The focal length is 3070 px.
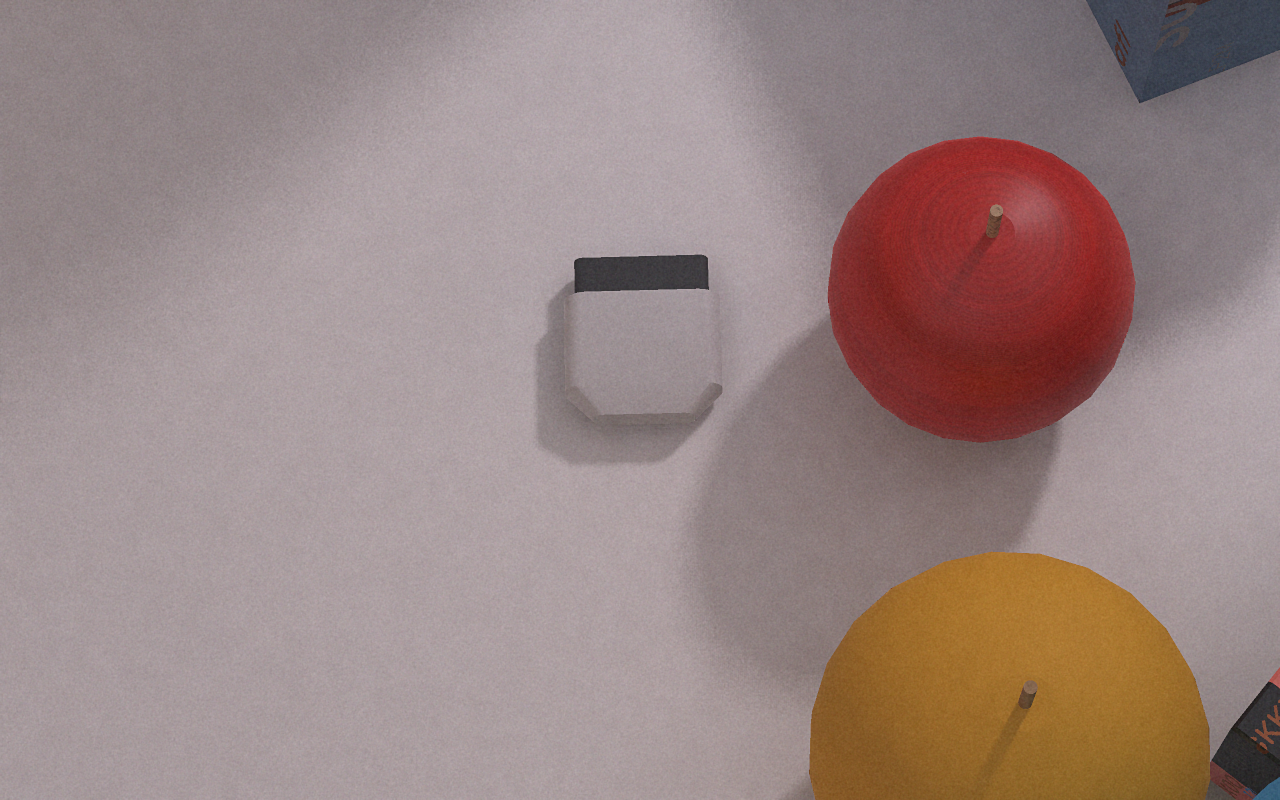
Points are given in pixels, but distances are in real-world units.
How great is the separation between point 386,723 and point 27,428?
0.101 m

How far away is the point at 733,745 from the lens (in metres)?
0.619

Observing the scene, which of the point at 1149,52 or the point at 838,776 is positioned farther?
the point at 1149,52

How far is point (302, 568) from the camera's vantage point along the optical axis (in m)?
0.634

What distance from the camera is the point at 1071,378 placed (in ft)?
1.978

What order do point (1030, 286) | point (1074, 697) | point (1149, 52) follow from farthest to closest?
point (1149, 52) → point (1030, 286) → point (1074, 697)

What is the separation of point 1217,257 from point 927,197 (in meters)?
0.086

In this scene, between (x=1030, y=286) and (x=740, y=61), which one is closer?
(x=1030, y=286)

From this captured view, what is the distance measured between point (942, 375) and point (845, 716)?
7.5 cm

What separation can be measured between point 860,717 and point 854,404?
0.102 meters

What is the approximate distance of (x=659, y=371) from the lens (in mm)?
637

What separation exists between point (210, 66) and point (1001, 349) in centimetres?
19.5

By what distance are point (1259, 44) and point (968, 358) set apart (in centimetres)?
11.9

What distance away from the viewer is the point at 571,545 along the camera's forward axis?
2.082 feet

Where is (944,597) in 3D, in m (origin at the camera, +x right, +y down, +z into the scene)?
(0.056, 0.036, 0.565)

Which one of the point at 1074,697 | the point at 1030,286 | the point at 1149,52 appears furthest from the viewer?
the point at 1149,52

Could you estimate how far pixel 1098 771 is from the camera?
54.7 centimetres

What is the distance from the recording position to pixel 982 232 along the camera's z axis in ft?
1.954

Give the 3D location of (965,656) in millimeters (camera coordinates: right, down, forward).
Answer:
(59, 46, 554)

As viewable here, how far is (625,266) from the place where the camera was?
648mm

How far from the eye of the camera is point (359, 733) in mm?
621

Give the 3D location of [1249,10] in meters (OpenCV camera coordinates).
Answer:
(0.128, -0.082, 0.644)
